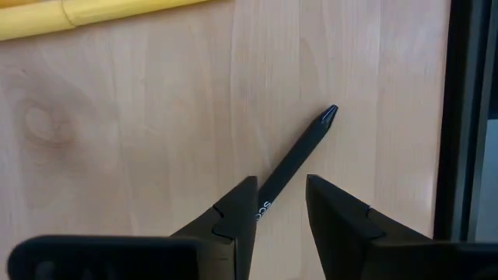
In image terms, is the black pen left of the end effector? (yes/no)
No.
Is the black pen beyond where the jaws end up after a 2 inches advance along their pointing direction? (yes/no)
No.
